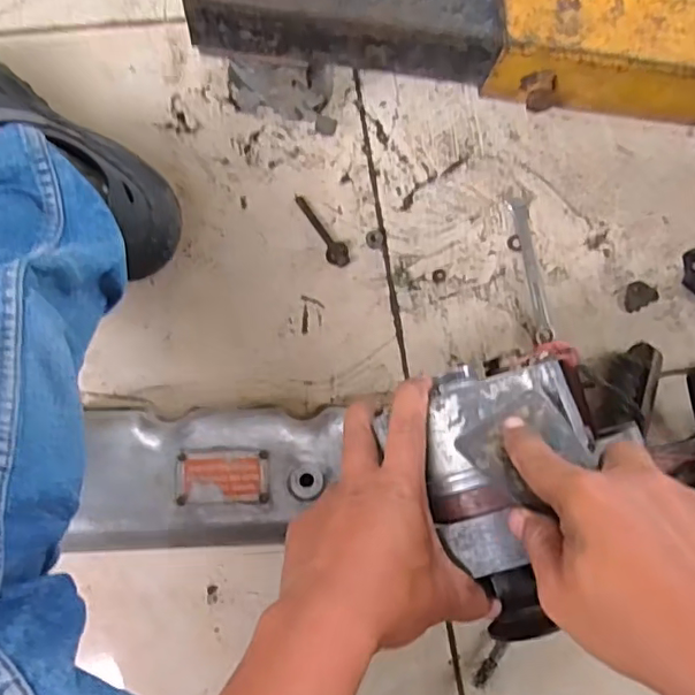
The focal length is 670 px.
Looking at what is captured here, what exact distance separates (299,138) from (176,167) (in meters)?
0.118

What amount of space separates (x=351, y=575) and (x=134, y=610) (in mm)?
320

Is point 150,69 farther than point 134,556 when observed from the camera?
Yes

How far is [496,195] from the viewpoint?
641 millimetres

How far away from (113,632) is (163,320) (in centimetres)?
26.5

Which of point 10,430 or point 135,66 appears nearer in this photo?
point 10,430

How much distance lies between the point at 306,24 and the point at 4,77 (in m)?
0.258

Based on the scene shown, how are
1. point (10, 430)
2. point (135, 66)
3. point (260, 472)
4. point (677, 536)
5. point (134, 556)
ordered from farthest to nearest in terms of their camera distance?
point (135, 66)
point (134, 556)
point (260, 472)
point (10, 430)
point (677, 536)

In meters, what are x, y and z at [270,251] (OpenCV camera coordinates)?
(-0.070, -0.088, 0.611)

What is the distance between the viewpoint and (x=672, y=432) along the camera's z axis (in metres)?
0.617

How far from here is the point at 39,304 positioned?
40.0 centimetres

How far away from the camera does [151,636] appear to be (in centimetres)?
55.4

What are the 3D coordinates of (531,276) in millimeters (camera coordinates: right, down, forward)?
(174, -67, 631)

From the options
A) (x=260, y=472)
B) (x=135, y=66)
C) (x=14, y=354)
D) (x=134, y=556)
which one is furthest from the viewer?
(x=135, y=66)

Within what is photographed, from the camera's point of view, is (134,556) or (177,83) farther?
(177,83)

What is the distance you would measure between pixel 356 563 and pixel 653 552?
0.132m

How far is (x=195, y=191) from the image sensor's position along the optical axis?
61.2 cm

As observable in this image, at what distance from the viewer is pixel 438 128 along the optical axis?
64.5cm

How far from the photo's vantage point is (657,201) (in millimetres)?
665

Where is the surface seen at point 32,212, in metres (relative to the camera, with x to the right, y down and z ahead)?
(-0.216, -0.093, 0.457)

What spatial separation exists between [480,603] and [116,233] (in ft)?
1.118

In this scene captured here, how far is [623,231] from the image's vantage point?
2.143 ft

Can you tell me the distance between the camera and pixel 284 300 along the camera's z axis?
606mm
